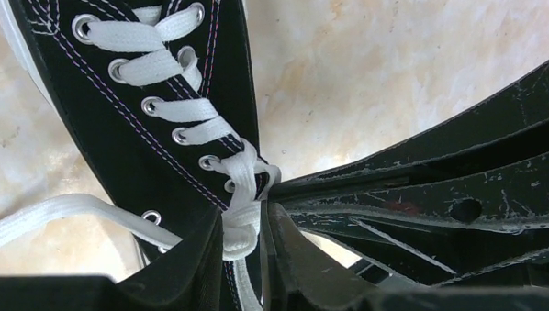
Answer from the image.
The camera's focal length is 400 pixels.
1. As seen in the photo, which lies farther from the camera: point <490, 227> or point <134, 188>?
Point <134, 188>.
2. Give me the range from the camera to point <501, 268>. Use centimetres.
14.4 centimetres.
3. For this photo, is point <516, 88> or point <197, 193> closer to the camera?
Point <516, 88>.
